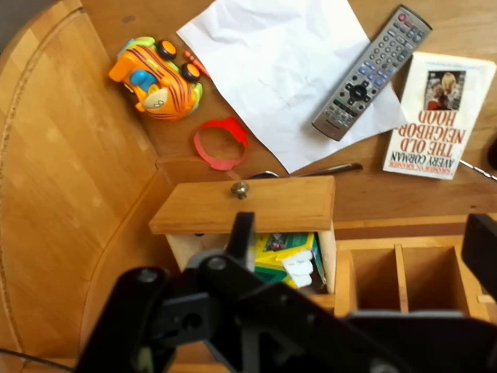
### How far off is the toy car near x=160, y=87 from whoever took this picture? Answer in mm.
532 millimetres

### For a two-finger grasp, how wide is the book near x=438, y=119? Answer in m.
0.104 metres

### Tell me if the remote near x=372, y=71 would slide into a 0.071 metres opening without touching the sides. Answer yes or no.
yes

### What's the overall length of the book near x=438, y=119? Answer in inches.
7.1 inches

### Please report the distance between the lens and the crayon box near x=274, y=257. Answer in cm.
43.0 centimetres

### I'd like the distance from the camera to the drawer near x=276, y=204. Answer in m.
0.432 metres

